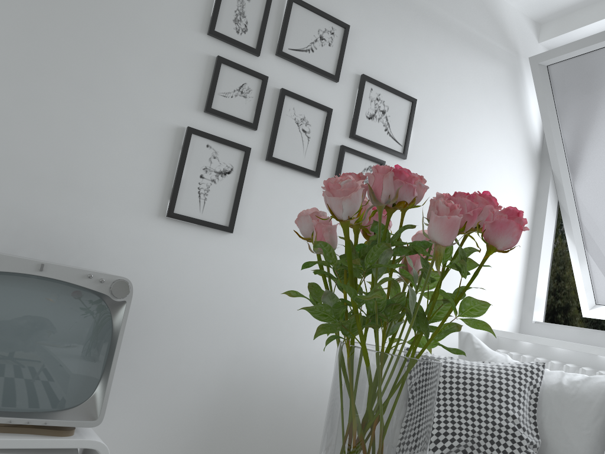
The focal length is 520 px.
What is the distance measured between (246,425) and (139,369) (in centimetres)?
43

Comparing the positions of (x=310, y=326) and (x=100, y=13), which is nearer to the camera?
(x=100, y=13)

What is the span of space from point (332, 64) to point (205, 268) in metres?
0.92

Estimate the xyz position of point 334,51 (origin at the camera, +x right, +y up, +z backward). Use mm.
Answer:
(122, 679, -2025)

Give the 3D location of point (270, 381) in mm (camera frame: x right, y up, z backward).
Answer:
(-114, -548, -1859)

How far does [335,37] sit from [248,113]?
0.50 meters

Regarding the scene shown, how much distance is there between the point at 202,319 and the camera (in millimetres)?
1741

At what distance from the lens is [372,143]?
2.10 meters

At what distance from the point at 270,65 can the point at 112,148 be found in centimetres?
65

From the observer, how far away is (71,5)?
5.14 ft

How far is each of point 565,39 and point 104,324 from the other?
2.52m

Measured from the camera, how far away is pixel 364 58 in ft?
6.93

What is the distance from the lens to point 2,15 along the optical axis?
1.47 metres

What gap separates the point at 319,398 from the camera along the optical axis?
6.43 feet

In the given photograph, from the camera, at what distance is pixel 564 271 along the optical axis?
6992 mm

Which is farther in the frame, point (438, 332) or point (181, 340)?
point (181, 340)

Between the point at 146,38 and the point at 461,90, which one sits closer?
the point at 146,38

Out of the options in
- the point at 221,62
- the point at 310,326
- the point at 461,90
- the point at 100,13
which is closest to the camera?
the point at 100,13

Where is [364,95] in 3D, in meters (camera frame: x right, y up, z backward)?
(0.25, 0.52, -2.09)

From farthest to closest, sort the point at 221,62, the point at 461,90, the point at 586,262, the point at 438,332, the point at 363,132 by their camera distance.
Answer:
the point at 586,262, the point at 461,90, the point at 363,132, the point at 221,62, the point at 438,332

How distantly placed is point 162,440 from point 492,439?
1.02 metres

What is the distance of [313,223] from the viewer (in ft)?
2.86

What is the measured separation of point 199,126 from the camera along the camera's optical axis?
69.1 inches
